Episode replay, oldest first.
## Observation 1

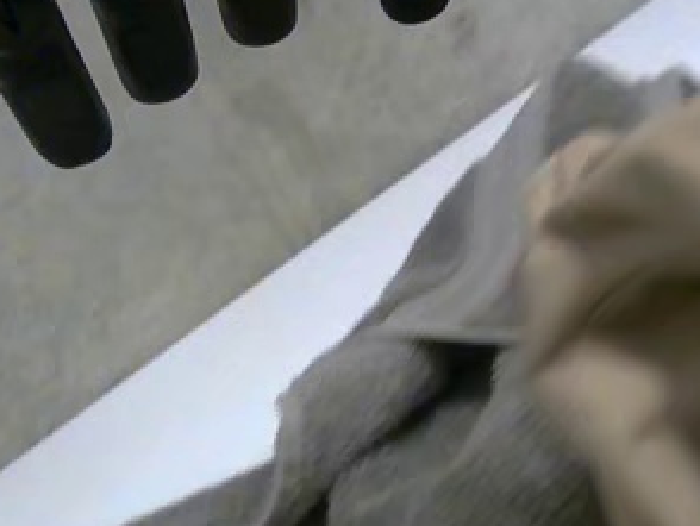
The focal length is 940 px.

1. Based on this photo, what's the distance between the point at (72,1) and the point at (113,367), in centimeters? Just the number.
25.0
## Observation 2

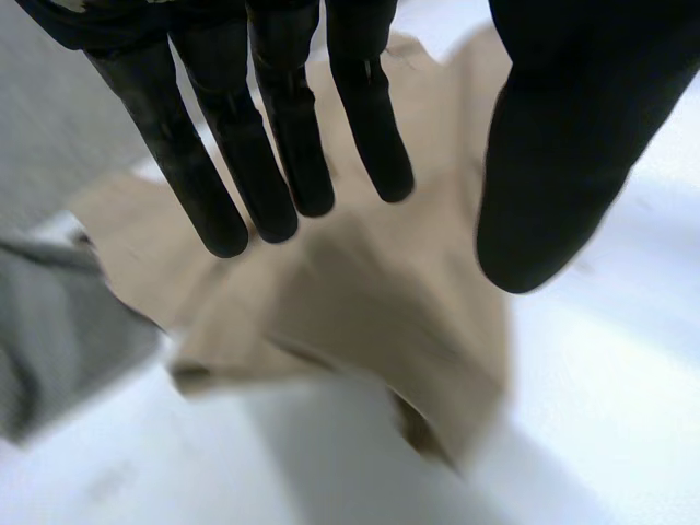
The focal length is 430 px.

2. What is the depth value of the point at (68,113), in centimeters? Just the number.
63.1
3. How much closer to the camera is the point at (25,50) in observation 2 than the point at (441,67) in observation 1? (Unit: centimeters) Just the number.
20.4
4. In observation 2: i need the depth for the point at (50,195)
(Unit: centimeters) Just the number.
66.5
